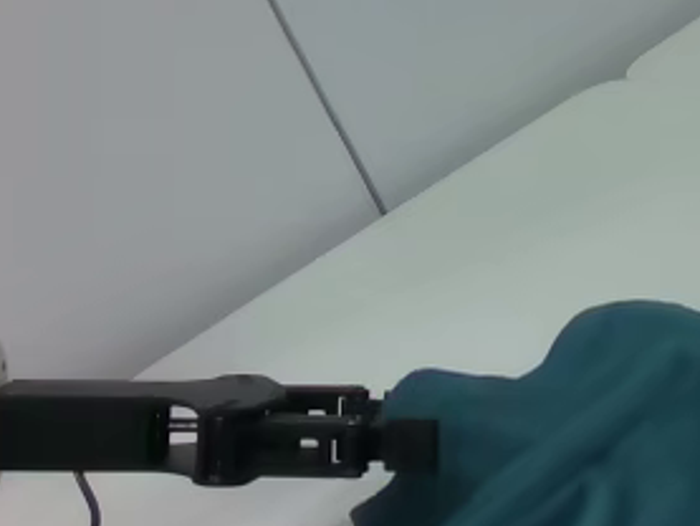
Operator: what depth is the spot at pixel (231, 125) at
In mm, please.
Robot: 863
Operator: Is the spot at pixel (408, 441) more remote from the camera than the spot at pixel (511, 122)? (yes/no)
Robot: no
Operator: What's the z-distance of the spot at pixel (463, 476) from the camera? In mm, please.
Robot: 554
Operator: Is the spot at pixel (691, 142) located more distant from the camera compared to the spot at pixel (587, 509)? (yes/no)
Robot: yes
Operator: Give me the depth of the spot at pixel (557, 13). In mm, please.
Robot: 911
